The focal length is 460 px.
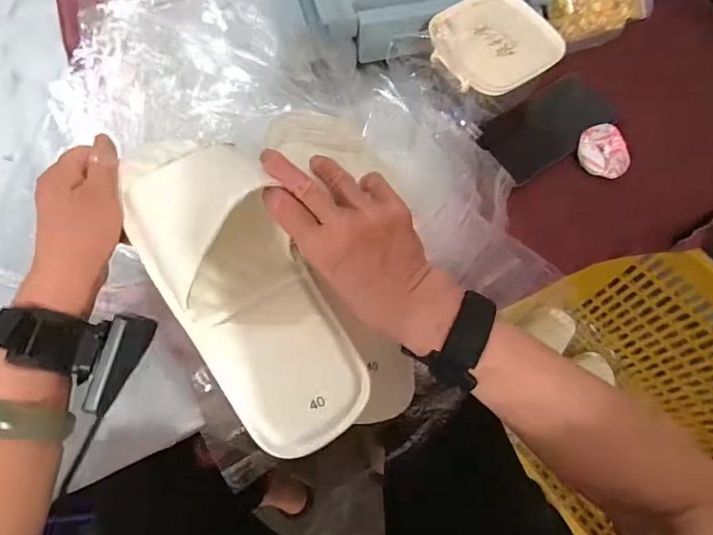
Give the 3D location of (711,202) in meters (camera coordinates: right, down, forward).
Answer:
(0.515, -0.094, 0.673)

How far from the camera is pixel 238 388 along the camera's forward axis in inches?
12.03

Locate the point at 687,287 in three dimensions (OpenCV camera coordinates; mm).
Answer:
(607, 36, 851)

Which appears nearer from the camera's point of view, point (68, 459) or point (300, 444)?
point (300, 444)

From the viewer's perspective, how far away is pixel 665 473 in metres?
0.260

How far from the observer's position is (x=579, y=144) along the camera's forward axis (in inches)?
18.33

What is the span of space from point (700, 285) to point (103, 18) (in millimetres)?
989

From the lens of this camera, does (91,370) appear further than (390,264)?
Yes

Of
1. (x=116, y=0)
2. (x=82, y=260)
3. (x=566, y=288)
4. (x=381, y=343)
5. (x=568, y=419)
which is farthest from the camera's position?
(x=566, y=288)

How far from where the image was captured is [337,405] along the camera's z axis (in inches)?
12.03

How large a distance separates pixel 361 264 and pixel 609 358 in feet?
3.639

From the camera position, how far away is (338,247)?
29.5 centimetres

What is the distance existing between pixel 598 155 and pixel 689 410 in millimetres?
918

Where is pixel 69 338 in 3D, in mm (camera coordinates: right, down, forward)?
(-191, 47, 308)

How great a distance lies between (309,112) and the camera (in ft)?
1.476

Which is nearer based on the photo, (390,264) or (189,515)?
(390,264)

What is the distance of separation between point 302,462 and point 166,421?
68.8 centimetres

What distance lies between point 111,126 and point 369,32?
11.09 inches

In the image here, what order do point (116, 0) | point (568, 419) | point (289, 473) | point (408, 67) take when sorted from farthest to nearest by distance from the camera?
point (289, 473) → point (116, 0) → point (408, 67) → point (568, 419)

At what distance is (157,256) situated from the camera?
0.329m

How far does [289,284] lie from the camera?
0.343 metres

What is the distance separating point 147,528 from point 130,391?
0.670ft

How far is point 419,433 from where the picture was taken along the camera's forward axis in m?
0.429
